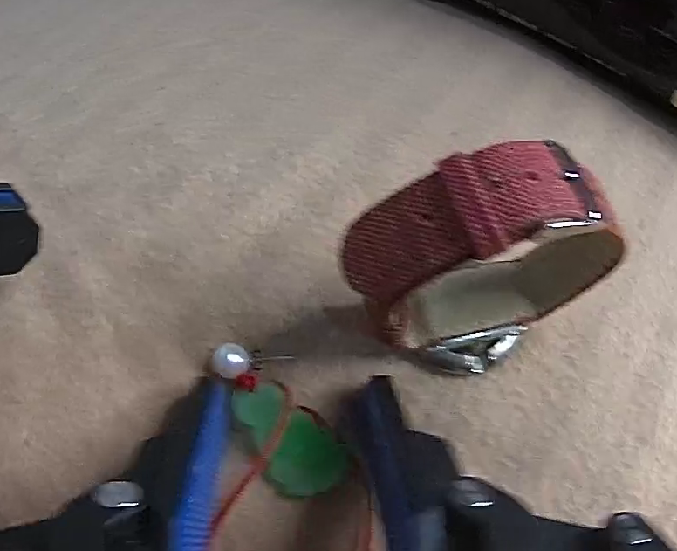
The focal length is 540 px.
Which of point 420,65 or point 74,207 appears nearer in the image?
point 74,207

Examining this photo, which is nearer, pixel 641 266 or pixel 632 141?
pixel 641 266

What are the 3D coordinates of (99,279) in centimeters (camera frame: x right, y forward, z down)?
(-6.7, 13.9, 0.2)

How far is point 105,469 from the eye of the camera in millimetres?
111

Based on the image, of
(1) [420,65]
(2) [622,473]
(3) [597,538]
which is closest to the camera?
(3) [597,538]

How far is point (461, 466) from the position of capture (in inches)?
4.47

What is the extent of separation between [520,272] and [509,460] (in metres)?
0.047

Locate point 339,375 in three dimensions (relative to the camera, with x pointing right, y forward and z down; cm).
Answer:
(0.0, 12.6, 2.4)

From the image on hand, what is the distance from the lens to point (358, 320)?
134 mm

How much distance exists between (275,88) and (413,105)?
4.9cm

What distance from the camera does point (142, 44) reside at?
202 millimetres

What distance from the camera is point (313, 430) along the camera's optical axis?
11.9 cm

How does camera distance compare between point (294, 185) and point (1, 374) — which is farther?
point (294, 185)

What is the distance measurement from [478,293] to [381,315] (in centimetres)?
3.0

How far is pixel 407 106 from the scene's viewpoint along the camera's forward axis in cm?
17.9

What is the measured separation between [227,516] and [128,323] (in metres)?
0.056

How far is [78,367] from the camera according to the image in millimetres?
125

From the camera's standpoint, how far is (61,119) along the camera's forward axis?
0.176 metres

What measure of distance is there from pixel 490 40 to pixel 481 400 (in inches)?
6.07

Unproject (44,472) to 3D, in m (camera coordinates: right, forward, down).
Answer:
(-0.070, 0.109, 0.049)

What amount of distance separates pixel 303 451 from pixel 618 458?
0.076 metres

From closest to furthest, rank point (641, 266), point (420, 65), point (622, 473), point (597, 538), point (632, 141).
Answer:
point (597, 538), point (622, 473), point (641, 266), point (632, 141), point (420, 65)

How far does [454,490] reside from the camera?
0.268 feet
